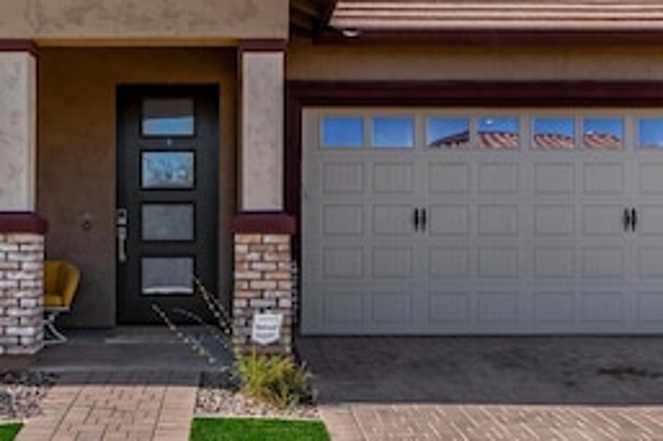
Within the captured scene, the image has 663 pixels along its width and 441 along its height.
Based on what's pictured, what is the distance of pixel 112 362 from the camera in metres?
9.45

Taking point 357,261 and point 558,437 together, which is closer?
point 558,437

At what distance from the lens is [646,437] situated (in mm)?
8011

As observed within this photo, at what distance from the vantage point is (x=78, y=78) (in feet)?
37.2

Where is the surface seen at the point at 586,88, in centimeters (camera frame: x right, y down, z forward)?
(284, -152, 1222)

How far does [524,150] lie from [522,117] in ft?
1.27

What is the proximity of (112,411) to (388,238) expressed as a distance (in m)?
4.95

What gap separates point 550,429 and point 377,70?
5.08m

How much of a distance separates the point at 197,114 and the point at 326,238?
6.73 feet

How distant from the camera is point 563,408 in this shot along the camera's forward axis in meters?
8.84

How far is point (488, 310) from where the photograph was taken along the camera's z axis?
40.7 feet

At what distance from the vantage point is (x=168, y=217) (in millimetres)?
11806

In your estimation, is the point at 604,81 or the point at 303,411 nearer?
the point at 303,411

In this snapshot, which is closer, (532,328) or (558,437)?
(558,437)

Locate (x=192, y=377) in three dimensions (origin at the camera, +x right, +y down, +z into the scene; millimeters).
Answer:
(-1236, 1385, 9162)

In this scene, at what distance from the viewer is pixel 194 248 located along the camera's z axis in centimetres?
1186

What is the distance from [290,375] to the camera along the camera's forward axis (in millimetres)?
8534

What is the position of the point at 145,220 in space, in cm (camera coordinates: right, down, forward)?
(-213, 1, 1173)

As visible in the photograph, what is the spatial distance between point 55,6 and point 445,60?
16.1 ft

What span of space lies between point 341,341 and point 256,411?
11.9 ft

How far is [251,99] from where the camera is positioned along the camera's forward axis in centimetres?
922
